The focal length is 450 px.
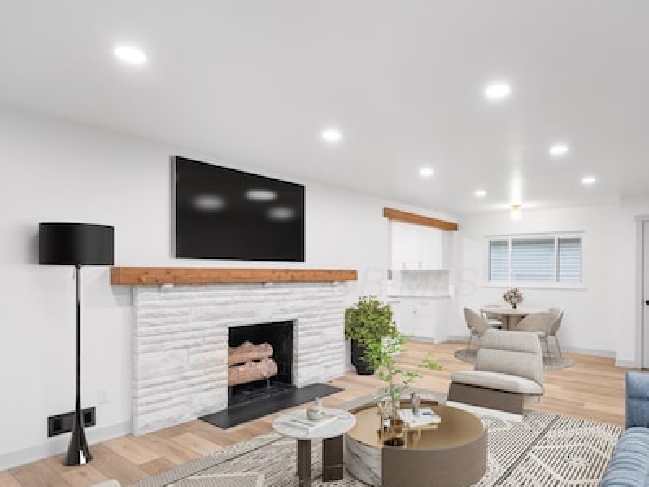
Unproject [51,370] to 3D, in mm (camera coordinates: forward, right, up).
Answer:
(3443, -1962, -941)

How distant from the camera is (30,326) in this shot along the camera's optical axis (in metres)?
3.37

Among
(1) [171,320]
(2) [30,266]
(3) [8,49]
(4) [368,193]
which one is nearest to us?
(3) [8,49]

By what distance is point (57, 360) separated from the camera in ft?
11.4

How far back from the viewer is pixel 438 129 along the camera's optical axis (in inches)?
139

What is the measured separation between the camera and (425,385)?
5.06 m

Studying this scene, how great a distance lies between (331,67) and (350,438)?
2250 millimetres

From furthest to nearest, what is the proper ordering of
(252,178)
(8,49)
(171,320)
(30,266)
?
(252,178)
(171,320)
(30,266)
(8,49)

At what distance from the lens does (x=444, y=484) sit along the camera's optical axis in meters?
2.53

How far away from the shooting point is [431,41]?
2223 millimetres

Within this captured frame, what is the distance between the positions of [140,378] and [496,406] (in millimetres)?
3108

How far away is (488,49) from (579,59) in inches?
20.1

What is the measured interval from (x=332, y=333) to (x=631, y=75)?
405cm

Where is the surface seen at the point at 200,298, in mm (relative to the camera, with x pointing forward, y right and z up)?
(4260, -1112, -527)

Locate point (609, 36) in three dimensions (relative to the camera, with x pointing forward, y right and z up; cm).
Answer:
(207, 135, 97)

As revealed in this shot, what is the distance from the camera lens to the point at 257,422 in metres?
3.96

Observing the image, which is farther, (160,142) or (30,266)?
(160,142)

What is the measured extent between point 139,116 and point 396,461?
2.98 metres

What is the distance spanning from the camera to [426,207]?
752cm

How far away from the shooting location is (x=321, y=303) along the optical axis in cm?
541

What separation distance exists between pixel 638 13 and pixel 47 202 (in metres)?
3.78

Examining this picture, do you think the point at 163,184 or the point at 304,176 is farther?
the point at 304,176

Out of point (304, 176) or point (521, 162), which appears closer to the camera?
point (521, 162)
